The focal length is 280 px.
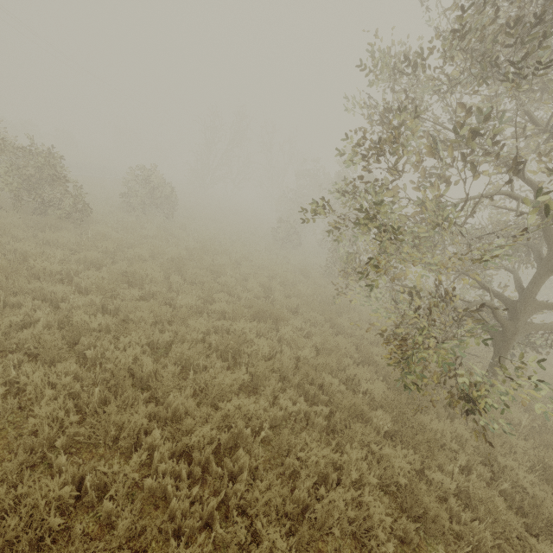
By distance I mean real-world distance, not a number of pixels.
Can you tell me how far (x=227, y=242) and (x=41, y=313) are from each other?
969 centimetres

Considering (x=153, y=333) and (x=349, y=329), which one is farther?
(x=349, y=329)

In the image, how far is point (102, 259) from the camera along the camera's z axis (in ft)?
26.3

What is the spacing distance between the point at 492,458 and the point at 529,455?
1.05 metres

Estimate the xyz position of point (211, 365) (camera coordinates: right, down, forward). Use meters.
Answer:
(-1.33, 1.82, 5.64)

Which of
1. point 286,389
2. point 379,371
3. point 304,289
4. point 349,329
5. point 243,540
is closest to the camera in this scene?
point 243,540

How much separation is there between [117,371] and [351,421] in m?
4.03

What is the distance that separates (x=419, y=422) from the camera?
214 inches

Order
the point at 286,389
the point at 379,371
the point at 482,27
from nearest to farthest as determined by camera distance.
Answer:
1. the point at 482,27
2. the point at 286,389
3. the point at 379,371

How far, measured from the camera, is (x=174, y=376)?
5027mm

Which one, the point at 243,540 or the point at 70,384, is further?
the point at 70,384

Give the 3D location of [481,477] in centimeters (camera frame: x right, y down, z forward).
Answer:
(337, 330, 455)

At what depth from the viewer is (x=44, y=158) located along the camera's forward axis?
977cm

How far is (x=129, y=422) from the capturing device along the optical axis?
12.3 feet

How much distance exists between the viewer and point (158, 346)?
18.7 feet

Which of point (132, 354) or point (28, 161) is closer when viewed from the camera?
point (132, 354)

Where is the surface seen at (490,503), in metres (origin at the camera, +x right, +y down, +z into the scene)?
(3.17, 3.36, 4.10)

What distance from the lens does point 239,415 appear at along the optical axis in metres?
4.39

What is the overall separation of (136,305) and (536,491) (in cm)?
844

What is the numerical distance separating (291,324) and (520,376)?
201 inches

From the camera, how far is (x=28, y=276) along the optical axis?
6.51 metres

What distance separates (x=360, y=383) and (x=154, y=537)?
467 cm
